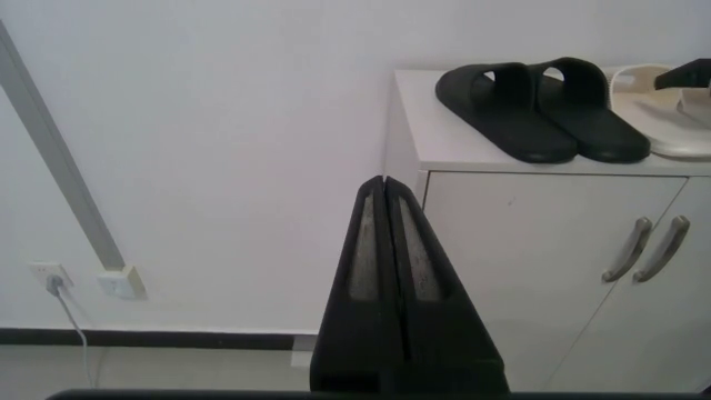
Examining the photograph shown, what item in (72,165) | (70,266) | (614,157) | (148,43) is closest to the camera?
(614,157)

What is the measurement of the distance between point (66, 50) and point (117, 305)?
1.554 feet

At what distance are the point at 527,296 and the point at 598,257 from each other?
72mm

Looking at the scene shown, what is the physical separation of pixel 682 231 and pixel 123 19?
59.6cm

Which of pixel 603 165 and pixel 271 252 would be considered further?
pixel 271 252

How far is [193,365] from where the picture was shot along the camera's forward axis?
2.430 ft

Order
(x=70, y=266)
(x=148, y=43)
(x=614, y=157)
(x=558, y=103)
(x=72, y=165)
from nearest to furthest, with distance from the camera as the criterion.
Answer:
1. (x=614, y=157)
2. (x=558, y=103)
3. (x=148, y=43)
4. (x=72, y=165)
5. (x=70, y=266)

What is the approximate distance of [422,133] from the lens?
289mm

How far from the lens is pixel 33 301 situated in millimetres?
684

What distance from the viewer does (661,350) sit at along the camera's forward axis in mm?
425

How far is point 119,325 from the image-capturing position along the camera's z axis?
0.725 m

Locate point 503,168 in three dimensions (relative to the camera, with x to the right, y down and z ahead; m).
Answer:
(0.110, -0.028, 0.259)

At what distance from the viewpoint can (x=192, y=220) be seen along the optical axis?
1.878 feet

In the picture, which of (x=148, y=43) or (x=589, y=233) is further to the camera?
(x=148, y=43)

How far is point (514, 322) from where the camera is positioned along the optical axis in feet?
1.238

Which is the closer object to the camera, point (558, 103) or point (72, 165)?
point (558, 103)

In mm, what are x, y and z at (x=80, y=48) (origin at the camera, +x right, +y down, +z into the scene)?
(-321, -188, 423)

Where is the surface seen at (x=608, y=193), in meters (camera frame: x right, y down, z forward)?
(0.201, -0.010, 0.277)

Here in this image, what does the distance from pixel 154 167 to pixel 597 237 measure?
543 millimetres

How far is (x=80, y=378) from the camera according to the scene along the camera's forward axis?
2.350ft

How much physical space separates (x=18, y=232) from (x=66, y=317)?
8.59 inches

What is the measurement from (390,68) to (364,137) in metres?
0.095

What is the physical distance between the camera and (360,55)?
0.434 meters
